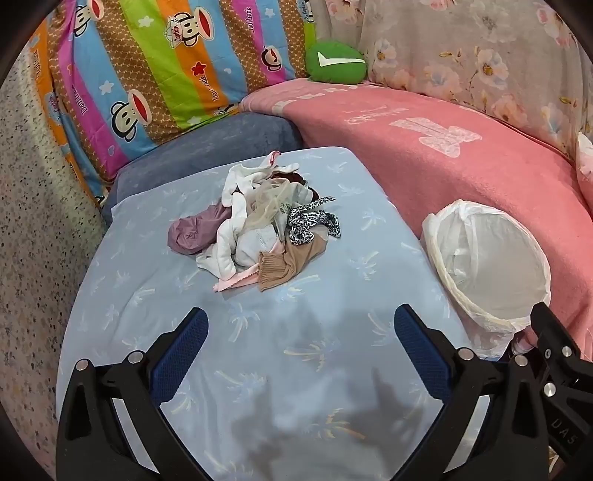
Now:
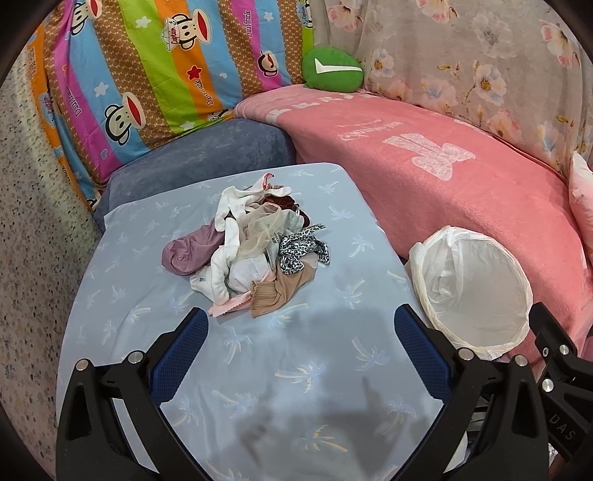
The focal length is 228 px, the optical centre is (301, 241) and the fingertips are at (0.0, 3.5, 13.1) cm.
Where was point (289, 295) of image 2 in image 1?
[299, 267]
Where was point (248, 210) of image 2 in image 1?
[255, 186]
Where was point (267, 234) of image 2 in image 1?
[275, 203]
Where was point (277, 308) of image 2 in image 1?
[286, 281]
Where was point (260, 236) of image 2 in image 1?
[268, 205]
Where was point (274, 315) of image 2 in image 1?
[284, 288]
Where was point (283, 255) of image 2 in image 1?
[292, 226]
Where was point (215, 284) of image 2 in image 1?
[221, 257]
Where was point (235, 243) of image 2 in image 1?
[242, 215]
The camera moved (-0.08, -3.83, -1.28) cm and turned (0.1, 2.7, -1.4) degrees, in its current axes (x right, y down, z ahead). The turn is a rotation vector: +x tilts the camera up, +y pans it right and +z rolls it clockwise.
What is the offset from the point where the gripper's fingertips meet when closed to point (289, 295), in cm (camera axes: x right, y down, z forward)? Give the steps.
Same point in image 1: (299, 267)
Lens distortion: small
With the camera's turn undone = (299, 267) rotated by (-0.1, -2.7, 1.4) degrees = (288, 267)
Shift in y = 267 - 295 = -28 px
Pixels from centre = 267 - 241 = 26 px
Depth = (focal length × move down - pixels from centre × move ahead) / shift = (228 × (-3.83) - 26 × (-1.28)) / (-28) = (-873.24 - (-33.28)) / (-28) = -839.96 / (-28) = 30.0 cm
Right of the camera = (x - centre x) × depth / focal length = (289 - 301) × 30.0 / 228 = -1.6 cm
Down from the camera = (y - centre y) × depth / focal length = (295 - 241) × 30.0 / 228 = 7.1 cm
Offset = (right, down, depth) - fingertips = (-1.6, 7.1, 30.0) - (0.0, 3.5, 13.1) = (-1.6, 3.6, 16.9) cm
Would closing now pinch that exact spot? no
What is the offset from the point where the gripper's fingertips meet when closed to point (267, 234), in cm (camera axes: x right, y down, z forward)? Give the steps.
Same point in image 1: (275, 203)
Lens distortion: small
With the camera's turn undone = (275, 203) rotated by (-0.1, -2.7, 1.4) degrees = (265, 202)
Shift in y = 202 - 234 = -32 px
Pixels from centre = 202 - 241 = -39 px
Depth = (focal length × move down - pixels from centre × move ahead) / shift = (228 × (-3.83) - (-39) × (-1.28)) / (-32) = (-873.24 - 49.92) / (-32) = -923.16 / (-32) = 28.8 cm
Right of the camera ≈ -4.4 cm
Down from the camera ≈ -1.0 cm
Offset = (right, down, depth) - fingertips = (-4.4, -1.0, 28.8) - (0.0, 3.5, 13.1) = (-4.4, -4.5, 15.7) cm
Would closing now pinch that exact spot? no
